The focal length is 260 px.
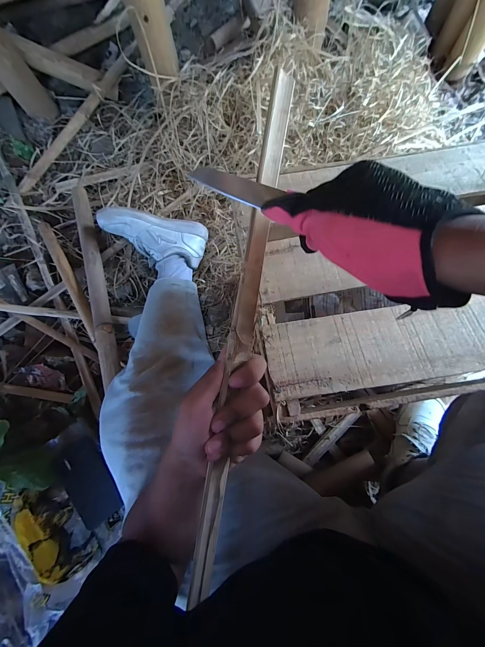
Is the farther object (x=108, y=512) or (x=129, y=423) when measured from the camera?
(x=108, y=512)

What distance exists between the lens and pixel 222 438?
0.233m

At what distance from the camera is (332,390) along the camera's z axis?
0.289m

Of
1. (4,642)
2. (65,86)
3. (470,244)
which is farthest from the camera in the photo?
(65,86)

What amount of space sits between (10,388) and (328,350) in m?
0.790

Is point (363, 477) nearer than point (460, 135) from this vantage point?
Yes

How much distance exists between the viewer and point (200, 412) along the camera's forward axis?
228 millimetres

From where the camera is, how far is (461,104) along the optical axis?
0.863 m

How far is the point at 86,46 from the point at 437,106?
47.48 inches

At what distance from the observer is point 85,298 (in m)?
0.682

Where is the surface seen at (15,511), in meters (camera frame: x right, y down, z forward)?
(-0.422, 0.349, 0.479)

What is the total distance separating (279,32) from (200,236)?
0.548 metres

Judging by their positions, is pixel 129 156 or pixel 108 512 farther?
pixel 129 156

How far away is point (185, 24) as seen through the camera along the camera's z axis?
98.2cm

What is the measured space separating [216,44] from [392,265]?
1188 millimetres

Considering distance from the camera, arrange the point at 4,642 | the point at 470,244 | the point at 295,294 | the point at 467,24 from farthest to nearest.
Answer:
the point at 467,24 → the point at 4,642 → the point at 295,294 → the point at 470,244

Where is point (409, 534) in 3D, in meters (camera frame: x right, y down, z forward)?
(0.204, 0.259, 0.315)

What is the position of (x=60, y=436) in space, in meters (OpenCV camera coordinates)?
(-0.389, 0.242, 0.552)

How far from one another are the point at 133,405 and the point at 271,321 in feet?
1.043

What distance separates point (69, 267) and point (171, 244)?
29.3 cm

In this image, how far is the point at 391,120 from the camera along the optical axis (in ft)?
2.345

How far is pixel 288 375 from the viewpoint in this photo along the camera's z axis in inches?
11.72

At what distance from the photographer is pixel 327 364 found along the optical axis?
30.0 centimetres
